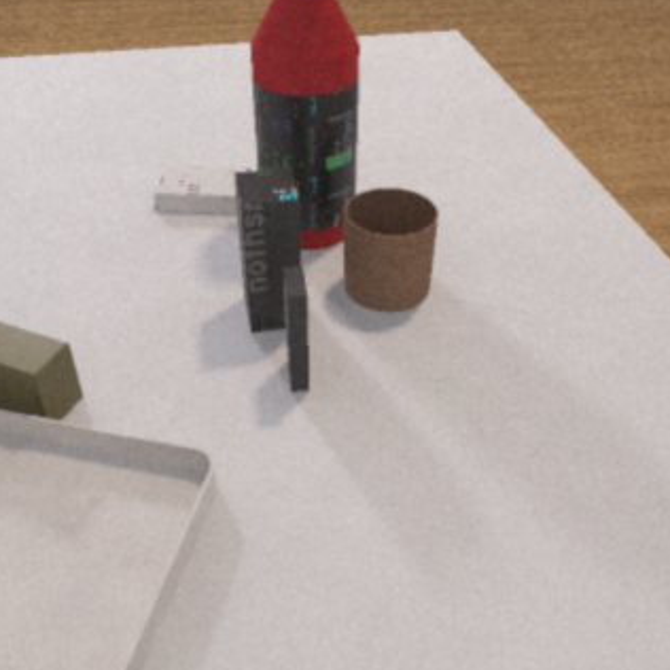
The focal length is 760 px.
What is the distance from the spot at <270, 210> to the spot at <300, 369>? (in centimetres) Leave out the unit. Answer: 8.0
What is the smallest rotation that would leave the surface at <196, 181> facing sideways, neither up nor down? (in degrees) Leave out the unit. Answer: 90
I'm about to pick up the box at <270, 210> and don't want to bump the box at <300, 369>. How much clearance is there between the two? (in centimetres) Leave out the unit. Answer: 2.5
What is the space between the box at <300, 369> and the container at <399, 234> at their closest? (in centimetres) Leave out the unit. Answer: 5.4
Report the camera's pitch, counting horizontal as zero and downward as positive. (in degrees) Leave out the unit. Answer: 41
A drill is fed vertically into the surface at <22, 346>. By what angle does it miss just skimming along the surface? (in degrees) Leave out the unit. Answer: 90
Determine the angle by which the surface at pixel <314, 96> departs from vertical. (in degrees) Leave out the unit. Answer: 0
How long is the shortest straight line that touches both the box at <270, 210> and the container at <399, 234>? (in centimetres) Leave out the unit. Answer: 3.0
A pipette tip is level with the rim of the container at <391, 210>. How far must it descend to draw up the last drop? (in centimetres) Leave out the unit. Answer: 4.8
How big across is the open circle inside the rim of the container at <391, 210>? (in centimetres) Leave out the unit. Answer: 5.1
